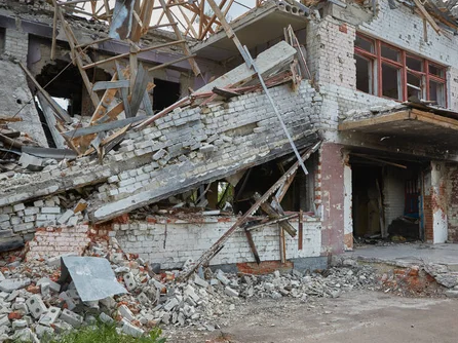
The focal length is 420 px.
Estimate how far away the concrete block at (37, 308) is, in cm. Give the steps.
Edge pixels: (28, 297), (40, 317)
Actual span ≈ 23.2 cm
Span in the image = √((40 - 28)² + (317 - 297)²) = 23 px
Distance from the camera = focal length × actual span / span in the image = 420 × 23.2 / 23 = 423.7 cm
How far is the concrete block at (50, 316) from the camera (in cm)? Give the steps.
Edge pixels: (56, 307), (43, 325)
Actual span ≈ 22.5 cm
Span in the image = √((56 - 43)² + (325 - 307)²) = 22 px
Distance from the camera = focal length × actual span / span in the image = 420 × 22.5 / 22 = 429.5 cm
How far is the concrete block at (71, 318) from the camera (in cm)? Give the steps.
Edge pixels: (61, 311), (82, 324)
Actual span ≈ 24.9 cm
Span in the image = √((82 - 61)² + (324 - 311)²) = 25 px
Distance from the camera = focal length × actual span / span in the image = 420 × 24.9 / 25 = 418.3 cm
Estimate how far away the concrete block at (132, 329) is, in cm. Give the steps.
Edge pixels: (121, 323), (144, 333)
Actual span ≈ 25.4 cm
Span in the image = √((144 - 121)² + (333 - 323)²) = 25 px
Distance from the camera = focal length × actual span / span in the image = 420 × 25.4 / 25 = 426.7 cm
